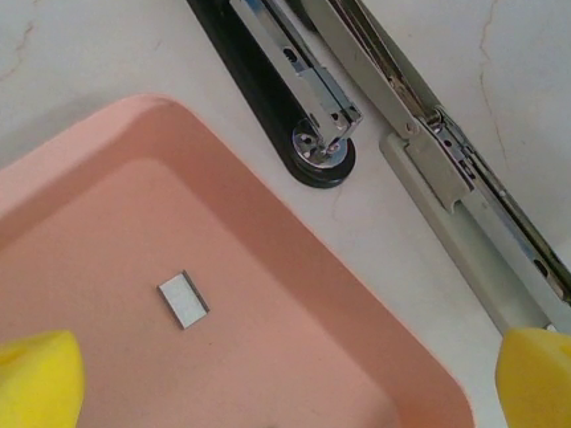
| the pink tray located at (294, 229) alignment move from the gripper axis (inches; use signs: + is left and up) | -0.1, -1.5 |
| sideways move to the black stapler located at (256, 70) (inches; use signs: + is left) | 0.6 |
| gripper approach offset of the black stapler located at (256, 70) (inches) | 7.3 |
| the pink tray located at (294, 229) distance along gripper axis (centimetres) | 9.9 |
